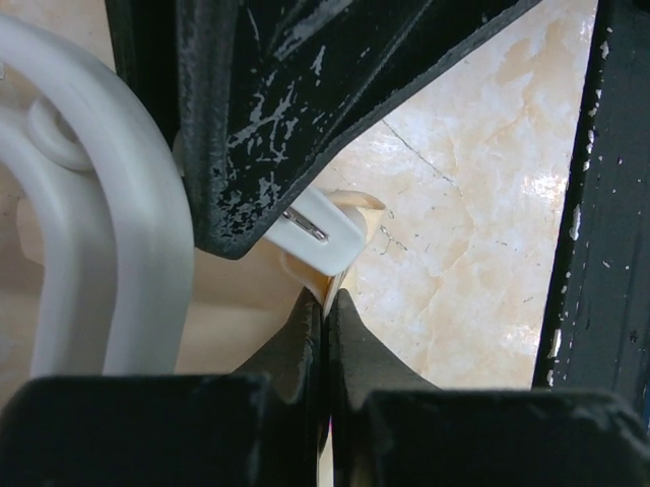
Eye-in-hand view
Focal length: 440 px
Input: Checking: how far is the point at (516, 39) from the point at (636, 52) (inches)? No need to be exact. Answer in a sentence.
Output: I'd say 3 inches.
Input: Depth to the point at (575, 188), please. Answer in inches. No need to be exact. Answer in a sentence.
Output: It's about 9 inches away.
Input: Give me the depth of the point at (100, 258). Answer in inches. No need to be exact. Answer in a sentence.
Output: I'd estimate 3 inches.
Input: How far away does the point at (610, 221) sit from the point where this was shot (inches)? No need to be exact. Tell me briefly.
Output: Estimated at 9 inches.
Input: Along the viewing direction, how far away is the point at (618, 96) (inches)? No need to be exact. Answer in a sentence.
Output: I'd estimate 9 inches.
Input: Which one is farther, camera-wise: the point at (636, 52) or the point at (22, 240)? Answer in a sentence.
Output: The point at (636, 52) is further away.
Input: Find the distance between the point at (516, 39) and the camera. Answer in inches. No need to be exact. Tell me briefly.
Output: 9 inches, roughly.
